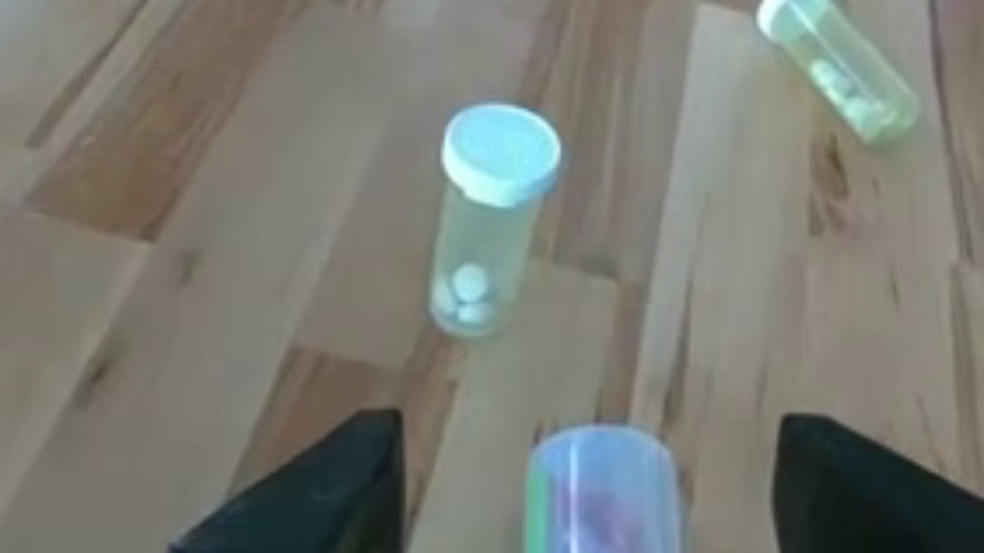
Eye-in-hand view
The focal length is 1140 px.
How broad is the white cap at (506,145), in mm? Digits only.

26

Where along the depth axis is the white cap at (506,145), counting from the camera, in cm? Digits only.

25.9

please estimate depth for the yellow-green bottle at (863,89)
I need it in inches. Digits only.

15.1

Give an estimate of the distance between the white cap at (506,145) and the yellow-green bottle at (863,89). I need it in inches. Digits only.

6.9

